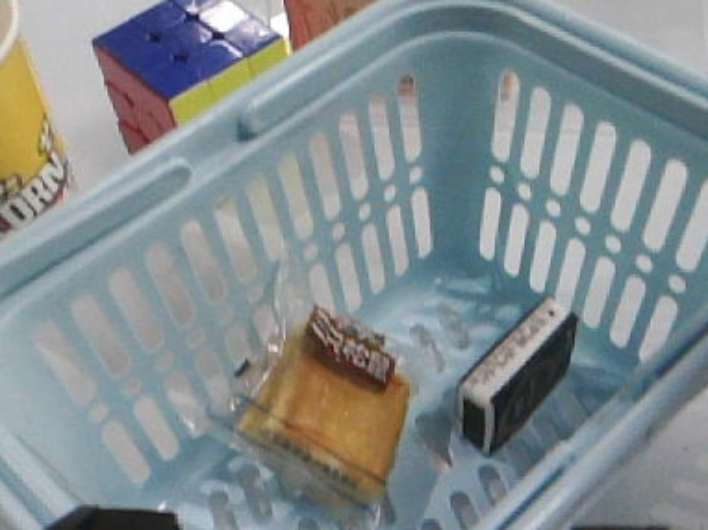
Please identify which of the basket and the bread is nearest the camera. basket
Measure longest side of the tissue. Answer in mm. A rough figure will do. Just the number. 86
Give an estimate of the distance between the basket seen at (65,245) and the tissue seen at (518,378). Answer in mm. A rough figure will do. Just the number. 219
